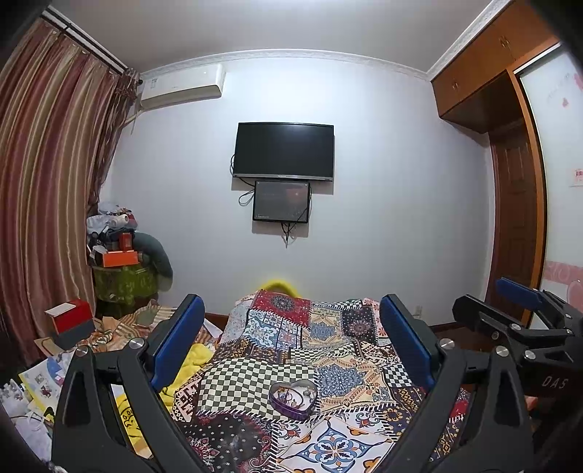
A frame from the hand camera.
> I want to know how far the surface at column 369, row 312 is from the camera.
92 cm
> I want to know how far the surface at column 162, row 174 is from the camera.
163 cm
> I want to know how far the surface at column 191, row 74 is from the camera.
145 cm
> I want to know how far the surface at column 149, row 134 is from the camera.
161 cm
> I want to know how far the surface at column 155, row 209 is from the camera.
164 cm
